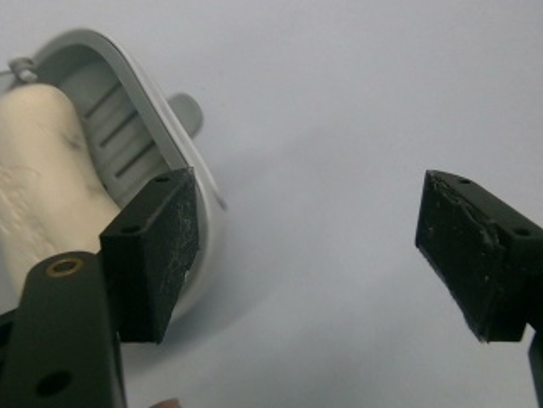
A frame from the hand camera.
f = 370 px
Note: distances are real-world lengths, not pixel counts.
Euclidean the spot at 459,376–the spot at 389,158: 112 millimetres
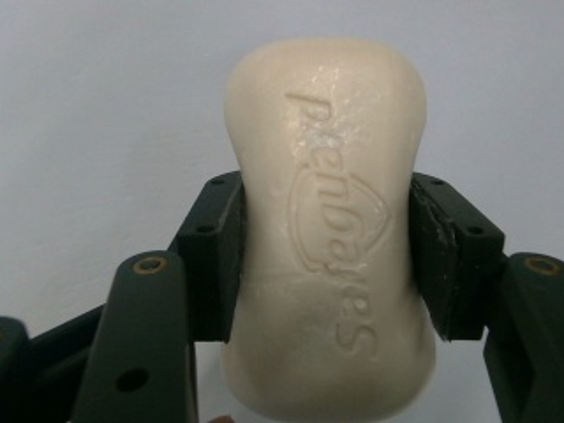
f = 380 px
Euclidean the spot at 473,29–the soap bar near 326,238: 141 millimetres
